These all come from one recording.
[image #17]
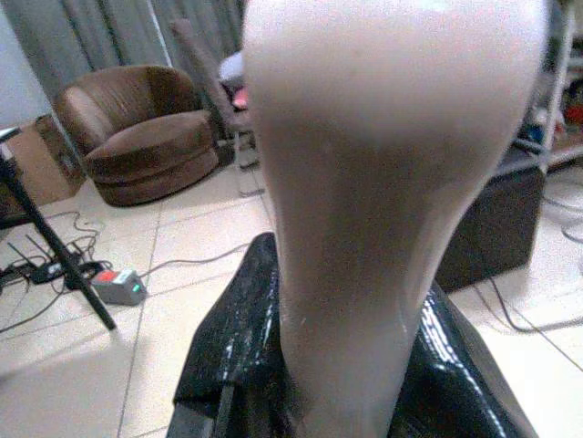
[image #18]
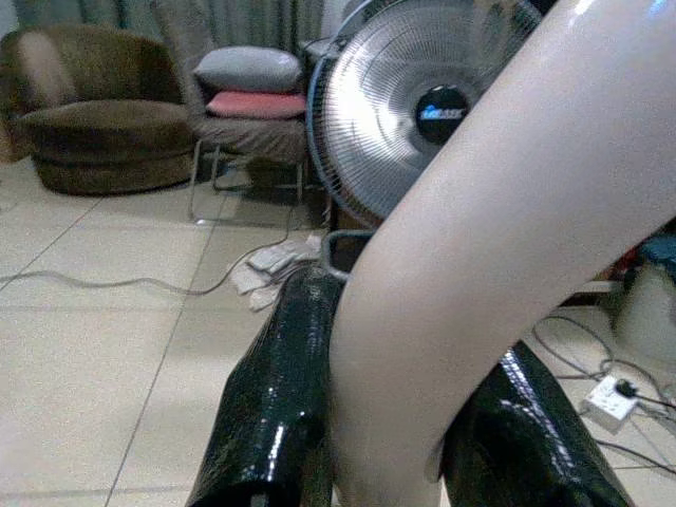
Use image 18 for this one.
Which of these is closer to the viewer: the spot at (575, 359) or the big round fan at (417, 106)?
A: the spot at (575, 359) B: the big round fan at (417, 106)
B
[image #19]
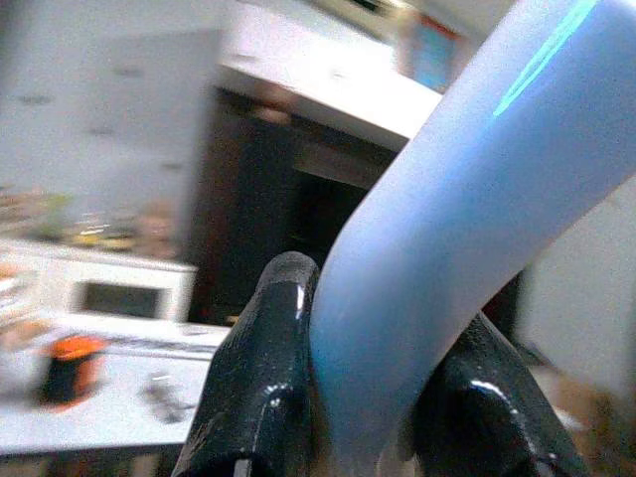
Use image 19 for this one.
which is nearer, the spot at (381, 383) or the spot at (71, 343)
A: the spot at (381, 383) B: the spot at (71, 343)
A
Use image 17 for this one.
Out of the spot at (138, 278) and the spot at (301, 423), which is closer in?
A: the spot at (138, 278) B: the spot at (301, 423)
B
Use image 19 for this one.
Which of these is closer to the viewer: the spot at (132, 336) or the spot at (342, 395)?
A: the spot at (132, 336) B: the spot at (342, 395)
B
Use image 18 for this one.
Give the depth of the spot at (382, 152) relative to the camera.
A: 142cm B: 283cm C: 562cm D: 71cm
D
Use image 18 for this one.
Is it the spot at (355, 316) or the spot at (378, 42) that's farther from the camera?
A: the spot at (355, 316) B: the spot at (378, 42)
B
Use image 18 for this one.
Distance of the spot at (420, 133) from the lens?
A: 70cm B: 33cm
A
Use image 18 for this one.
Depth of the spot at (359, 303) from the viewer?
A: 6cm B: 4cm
A
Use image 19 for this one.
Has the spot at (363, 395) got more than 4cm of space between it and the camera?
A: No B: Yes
B
